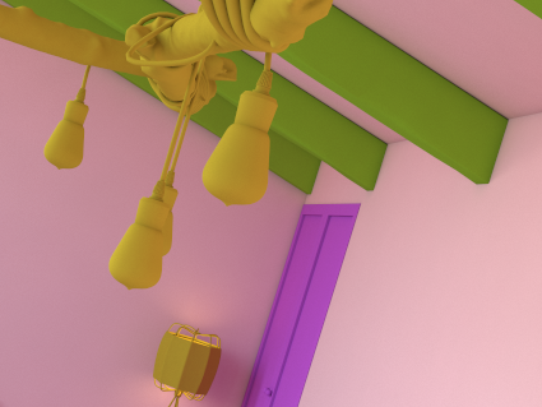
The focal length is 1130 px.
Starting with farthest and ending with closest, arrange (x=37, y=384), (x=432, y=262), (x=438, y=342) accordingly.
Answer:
(x=37, y=384) > (x=432, y=262) > (x=438, y=342)

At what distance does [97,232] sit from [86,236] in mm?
89

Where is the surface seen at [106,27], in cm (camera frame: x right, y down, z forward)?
(-118, -126, 809)

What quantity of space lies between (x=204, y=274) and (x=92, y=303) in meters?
0.85

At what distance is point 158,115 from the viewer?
8.29m

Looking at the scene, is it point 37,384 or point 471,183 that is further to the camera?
point 37,384

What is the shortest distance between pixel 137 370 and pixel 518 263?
4527mm

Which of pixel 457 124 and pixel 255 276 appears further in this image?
pixel 255 276

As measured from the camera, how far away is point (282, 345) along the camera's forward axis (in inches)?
302

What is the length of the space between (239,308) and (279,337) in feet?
1.88

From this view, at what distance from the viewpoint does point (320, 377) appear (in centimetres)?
647

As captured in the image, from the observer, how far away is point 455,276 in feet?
16.0

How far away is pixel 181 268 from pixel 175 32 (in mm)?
6349

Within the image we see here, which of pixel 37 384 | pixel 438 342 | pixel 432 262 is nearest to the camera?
pixel 438 342

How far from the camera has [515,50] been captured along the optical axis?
405cm

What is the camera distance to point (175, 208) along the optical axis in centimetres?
831

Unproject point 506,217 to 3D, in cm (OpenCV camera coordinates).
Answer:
(91, 6, 452)

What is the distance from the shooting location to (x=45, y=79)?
8147 mm

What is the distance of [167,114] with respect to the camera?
27.2 feet

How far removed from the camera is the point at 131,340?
8251 millimetres

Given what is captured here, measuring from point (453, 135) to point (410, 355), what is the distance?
101cm

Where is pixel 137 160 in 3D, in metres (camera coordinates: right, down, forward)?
(-0.98, -0.32, 8.26)

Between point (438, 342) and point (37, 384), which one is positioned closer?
point (438, 342)
